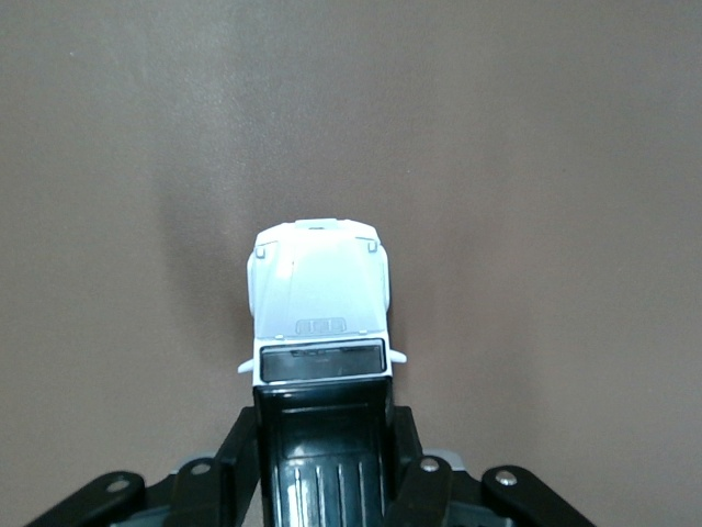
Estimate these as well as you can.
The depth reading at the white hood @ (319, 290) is 14.7 centimetres.
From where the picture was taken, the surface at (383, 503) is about 13.3 centimetres away.
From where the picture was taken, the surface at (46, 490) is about 17.2 centimetres away.
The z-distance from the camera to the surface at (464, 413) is 18.8 centimetres.
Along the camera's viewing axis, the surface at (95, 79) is 16.5 centimetres out.
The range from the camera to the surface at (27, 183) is 16.5 centimetres.
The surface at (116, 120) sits 16.6 centimetres from the camera.
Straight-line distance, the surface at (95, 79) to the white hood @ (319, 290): 12.2 centimetres.
